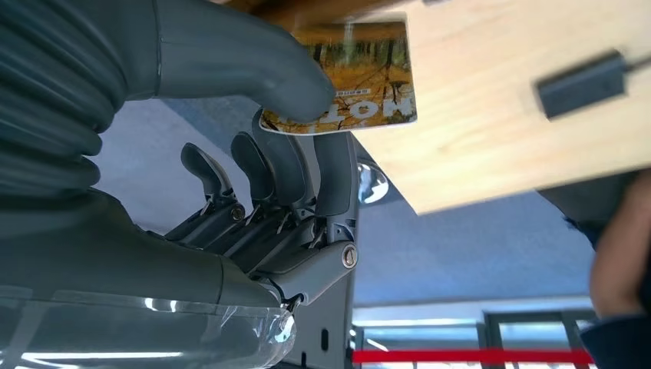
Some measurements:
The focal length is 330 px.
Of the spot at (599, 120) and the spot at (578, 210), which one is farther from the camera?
the spot at (578, 210)
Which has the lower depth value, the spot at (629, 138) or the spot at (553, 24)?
the spot at (553, 24)
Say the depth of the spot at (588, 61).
28.6 centimeters
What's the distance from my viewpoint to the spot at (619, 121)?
33.5 centimeters
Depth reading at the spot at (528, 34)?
27.2 centimeters
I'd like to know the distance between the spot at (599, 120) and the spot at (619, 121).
2.0 centimeters
